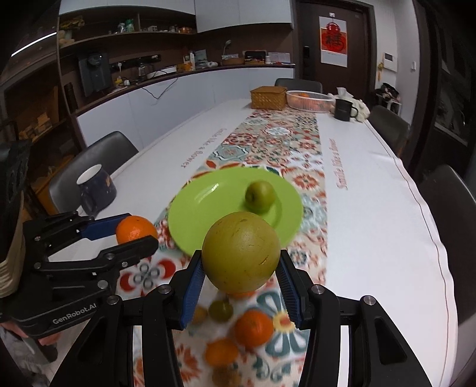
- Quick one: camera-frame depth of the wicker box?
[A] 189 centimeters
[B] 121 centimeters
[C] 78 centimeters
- C
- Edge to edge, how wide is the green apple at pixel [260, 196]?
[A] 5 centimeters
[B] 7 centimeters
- A
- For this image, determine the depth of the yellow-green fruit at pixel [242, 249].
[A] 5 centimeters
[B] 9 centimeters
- B
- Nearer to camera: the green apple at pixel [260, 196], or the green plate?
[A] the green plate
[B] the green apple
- B
